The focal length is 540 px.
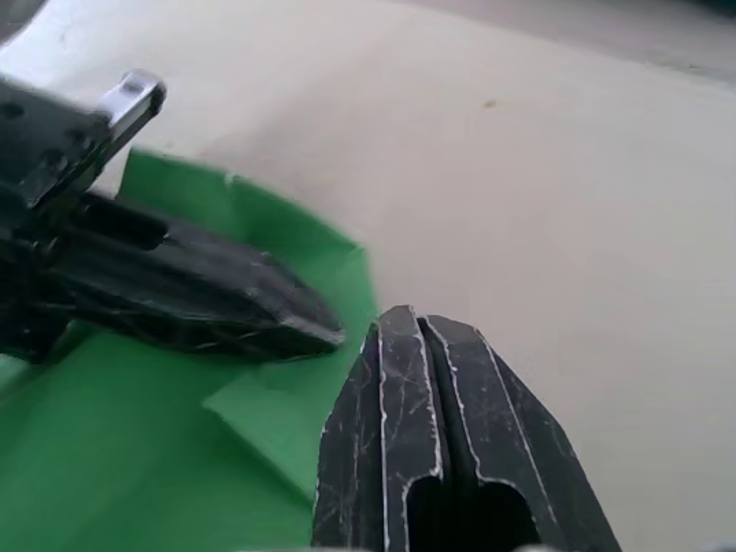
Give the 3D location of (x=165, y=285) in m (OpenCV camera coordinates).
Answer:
(-0.047, 0.002, 0.127)

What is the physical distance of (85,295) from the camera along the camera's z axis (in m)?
0.125

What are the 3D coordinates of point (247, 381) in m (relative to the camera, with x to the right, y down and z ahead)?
(-0.030, 0.026, 0.134)

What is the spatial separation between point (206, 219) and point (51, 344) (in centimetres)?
5.2

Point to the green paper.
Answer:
(96, 486)

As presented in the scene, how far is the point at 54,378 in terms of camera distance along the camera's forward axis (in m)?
0.141

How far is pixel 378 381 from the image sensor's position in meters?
0.071

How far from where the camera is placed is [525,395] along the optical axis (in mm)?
71

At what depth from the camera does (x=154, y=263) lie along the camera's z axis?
12.7 centimetres

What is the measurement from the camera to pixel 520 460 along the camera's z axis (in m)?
0.061

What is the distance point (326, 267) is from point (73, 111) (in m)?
0.075

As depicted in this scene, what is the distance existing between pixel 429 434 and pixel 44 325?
0.388 ft

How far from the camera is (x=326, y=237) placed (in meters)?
0.156

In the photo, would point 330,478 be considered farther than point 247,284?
No

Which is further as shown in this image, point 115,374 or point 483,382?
point 115,374

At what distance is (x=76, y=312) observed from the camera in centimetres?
13.0
